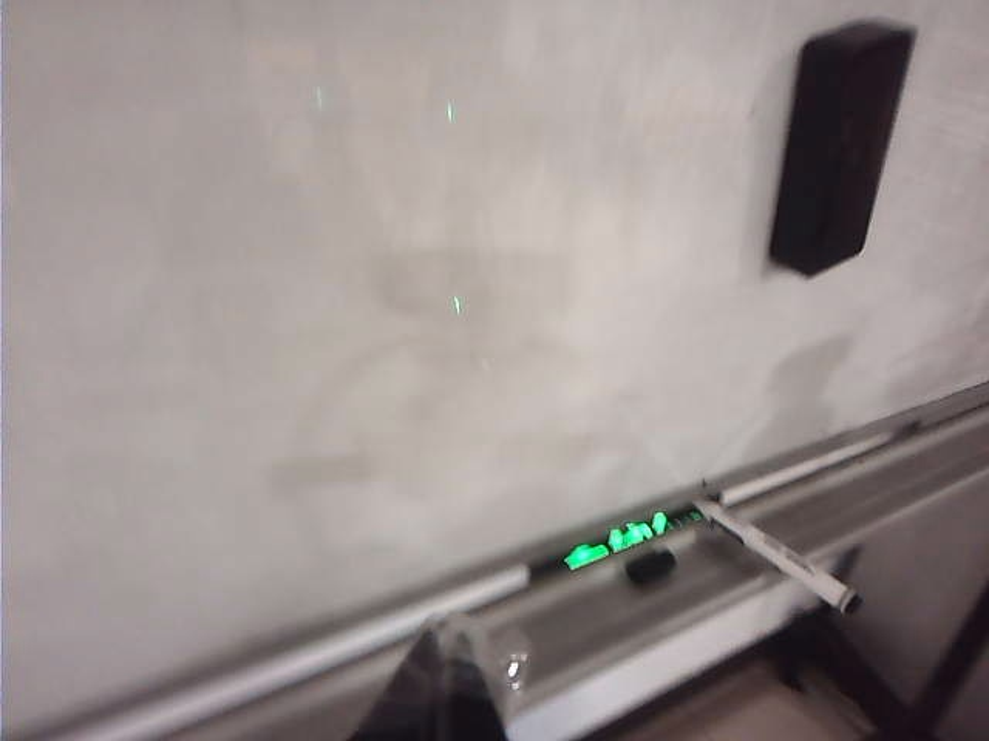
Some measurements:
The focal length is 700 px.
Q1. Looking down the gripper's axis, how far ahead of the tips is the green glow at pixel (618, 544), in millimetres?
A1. 304 mm

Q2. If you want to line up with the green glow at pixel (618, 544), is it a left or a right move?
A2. Right

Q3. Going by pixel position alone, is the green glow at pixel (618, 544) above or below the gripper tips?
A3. Above

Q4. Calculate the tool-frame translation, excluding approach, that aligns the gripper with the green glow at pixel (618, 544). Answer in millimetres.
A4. 83 mm right, 261 mm down

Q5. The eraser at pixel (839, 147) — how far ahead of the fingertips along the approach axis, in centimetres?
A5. 29.7 cm

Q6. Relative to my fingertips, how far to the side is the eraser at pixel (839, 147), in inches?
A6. 6.7 in right

